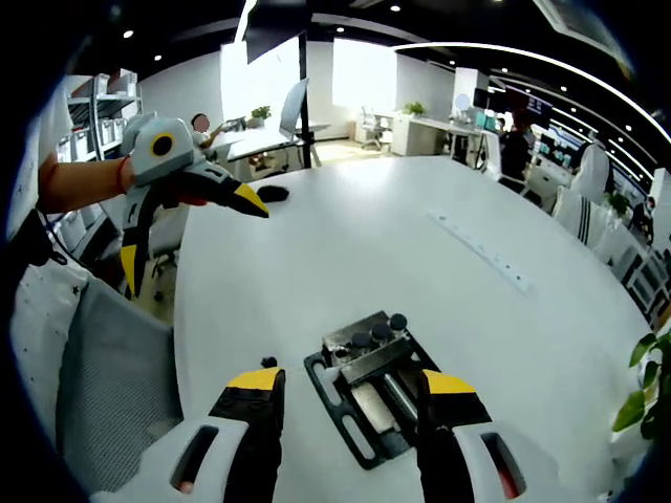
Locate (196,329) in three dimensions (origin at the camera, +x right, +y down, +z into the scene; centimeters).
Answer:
(-22.2, 9.0, 26.8)

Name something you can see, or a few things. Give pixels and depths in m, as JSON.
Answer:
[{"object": "vials", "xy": [377, 333], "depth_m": 0.209}, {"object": "stopper", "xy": [268, 362], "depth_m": 0.235}]

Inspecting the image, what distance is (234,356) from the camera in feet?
0.805

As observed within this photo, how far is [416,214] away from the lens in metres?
0.506

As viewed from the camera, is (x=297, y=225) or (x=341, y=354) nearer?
(x=341, y=354)

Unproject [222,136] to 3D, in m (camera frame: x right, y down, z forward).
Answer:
(-1.449, -1.551, 1.978)

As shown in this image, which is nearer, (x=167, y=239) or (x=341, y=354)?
(x=341, y=354)

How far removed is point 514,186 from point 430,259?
2002mm

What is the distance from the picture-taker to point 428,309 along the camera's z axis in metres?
0.307

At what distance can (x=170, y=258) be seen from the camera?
119.3cm

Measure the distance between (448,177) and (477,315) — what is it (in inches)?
25.05

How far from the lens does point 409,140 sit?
3.366m

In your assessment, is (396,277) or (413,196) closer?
(396,277)

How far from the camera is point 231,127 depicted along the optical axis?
2.297 meters

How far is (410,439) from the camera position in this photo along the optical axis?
0.529 ft

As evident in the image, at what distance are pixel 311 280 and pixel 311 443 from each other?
236 mm

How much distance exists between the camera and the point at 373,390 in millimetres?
199

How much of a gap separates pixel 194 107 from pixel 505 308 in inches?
182.55
